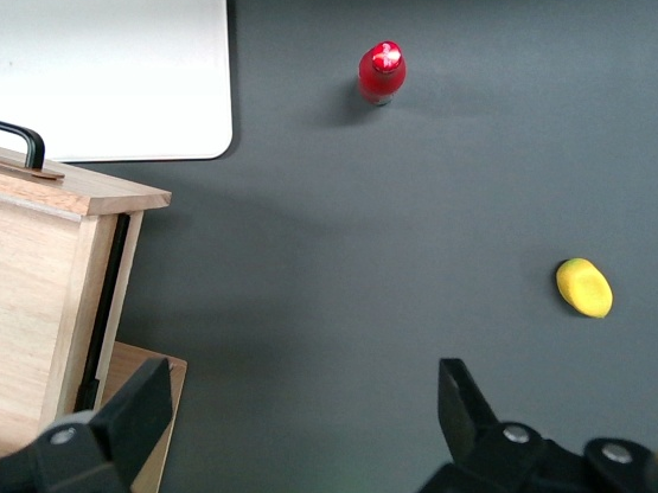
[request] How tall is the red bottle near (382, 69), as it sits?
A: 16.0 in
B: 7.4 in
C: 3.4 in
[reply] B
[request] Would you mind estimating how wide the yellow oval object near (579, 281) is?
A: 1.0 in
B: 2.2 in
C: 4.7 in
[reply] B
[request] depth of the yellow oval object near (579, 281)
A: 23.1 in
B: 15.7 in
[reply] A
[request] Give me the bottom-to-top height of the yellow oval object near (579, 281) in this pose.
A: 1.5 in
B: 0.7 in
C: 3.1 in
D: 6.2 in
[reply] A
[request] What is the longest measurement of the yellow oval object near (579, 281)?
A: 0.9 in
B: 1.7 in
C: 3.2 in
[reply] C
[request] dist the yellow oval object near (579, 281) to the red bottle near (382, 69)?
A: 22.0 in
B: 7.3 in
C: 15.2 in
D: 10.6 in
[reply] C
